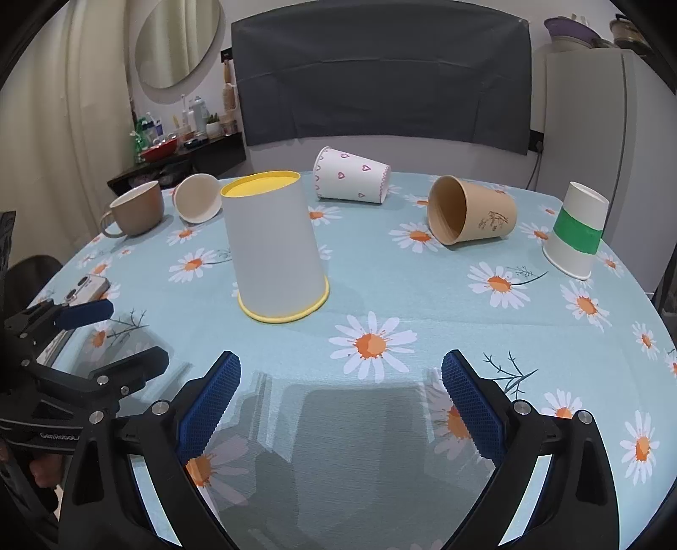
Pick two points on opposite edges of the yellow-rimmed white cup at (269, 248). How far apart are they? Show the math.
Real span ≈ 5.7 cm
Opposite edges: (231, 255), (315, 240)
Span in pixels = sqrt((315 - 231)^2 + (255 - 240)^2) = 85 px
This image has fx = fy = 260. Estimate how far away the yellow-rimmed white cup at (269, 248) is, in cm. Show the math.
Distance from the camera = focal length * real span / span in pixels = 260 * 5.7 / 85 = 17.4 cm
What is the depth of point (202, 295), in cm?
21.0
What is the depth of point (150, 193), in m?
0.320
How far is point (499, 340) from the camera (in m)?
0.154
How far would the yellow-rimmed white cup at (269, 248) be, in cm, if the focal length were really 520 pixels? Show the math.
Distance from the camera = focal length * real span / span in pixels = 520 * 5.7 / 85 = 34.9 cm
